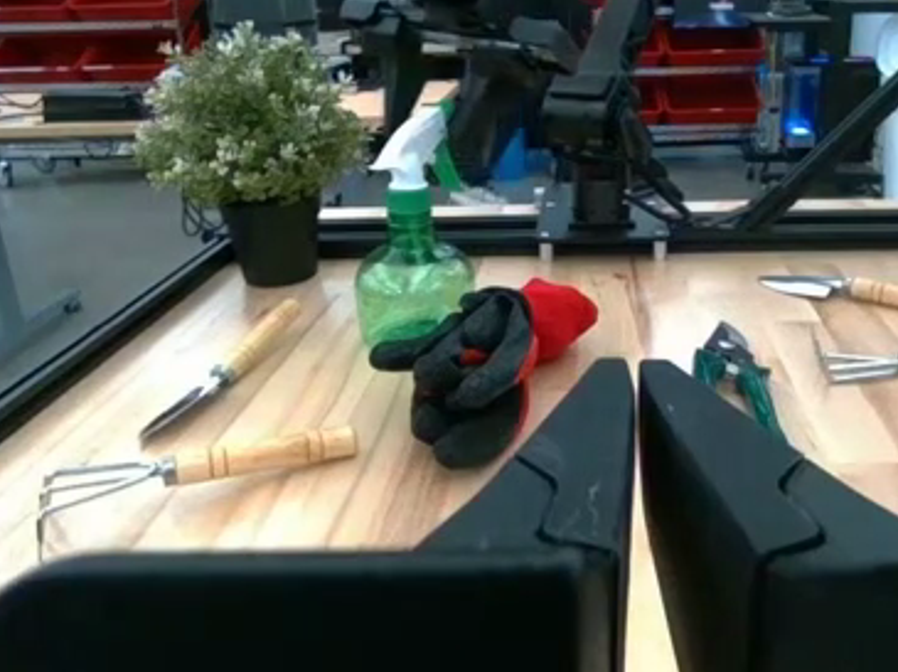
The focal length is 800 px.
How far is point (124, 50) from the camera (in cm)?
460.7
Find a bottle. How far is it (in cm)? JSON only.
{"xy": [414, 276], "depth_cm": 52.0}
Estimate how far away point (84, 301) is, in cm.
299.8
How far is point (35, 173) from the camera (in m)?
4.96
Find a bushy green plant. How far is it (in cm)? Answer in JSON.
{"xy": [249, 141], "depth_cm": 61.6}
